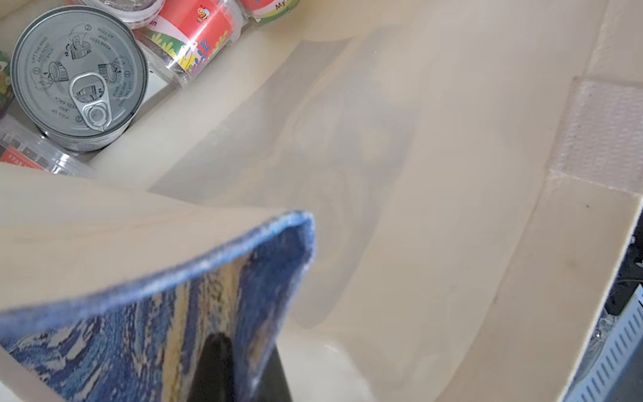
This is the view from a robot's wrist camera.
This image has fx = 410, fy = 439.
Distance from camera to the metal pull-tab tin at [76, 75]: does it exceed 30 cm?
No.
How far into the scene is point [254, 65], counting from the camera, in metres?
0.317 m.
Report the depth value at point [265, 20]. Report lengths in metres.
0.312 m.
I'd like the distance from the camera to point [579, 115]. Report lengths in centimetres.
17.0 cm.
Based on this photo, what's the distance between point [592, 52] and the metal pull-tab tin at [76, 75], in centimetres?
23.5 cm.
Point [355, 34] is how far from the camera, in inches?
11.1 in.
